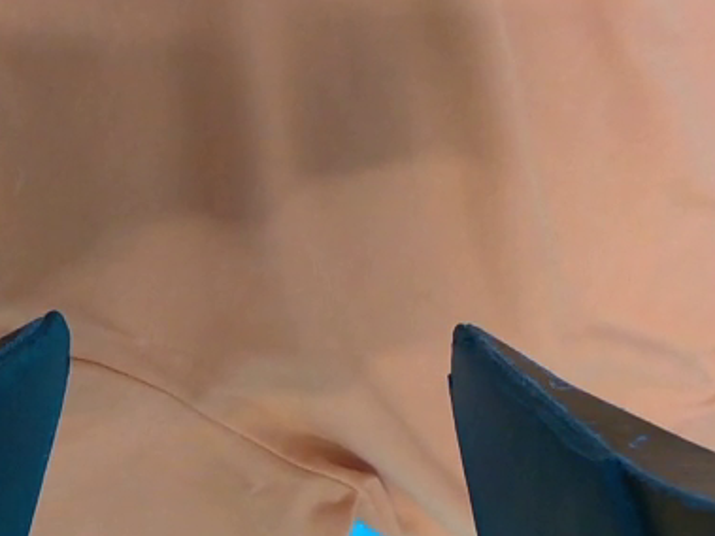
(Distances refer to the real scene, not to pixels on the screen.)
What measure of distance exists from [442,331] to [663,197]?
0.09m

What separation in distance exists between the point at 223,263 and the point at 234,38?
0.189ft

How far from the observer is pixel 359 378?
230mm

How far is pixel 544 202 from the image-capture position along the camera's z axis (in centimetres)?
22.9

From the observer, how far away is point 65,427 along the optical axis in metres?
0.19

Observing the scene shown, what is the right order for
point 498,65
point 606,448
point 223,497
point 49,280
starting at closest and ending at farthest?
1. point 606,448
2. point 49,280
3. point 498,65
4. point 223,497

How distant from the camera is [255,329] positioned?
0.673 ft

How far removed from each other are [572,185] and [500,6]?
0.07 metres

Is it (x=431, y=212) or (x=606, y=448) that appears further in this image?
(x=431, y=212)

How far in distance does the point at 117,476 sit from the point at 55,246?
0.08 metres

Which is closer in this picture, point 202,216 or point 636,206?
point 202,216

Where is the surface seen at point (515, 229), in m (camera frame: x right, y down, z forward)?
(0.047, -0.012, 0.229)

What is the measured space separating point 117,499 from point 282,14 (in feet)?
0.48

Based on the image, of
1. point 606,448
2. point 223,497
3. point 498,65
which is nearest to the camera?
point 606,448

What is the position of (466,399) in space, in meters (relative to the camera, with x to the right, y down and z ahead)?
(0.020, 0.024, 0.141)

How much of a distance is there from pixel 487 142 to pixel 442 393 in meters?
0.09

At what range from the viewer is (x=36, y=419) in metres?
0.13

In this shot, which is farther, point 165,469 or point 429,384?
point 429,384

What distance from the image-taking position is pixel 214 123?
17.0 centimetres

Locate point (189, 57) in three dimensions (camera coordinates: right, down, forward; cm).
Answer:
(-3.7, -4.7, 16.0)

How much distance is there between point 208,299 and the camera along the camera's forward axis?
0.634 ft

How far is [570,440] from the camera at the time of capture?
3.58 inches

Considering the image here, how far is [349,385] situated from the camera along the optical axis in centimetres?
23.0
